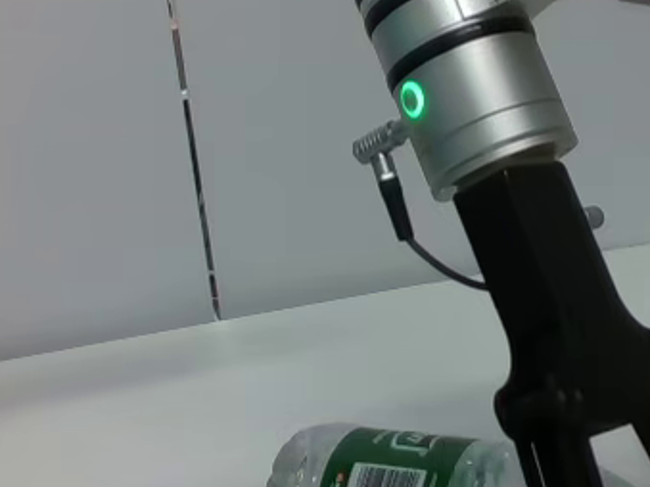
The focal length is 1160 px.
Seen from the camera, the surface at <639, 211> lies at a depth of 920 mm.
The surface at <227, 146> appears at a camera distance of 862 mm.
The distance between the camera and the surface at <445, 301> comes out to 837 mm.
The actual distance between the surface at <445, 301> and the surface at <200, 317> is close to 187 mm.
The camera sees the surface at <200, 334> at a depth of 833 mm.
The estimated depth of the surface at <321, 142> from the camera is 871 mm.
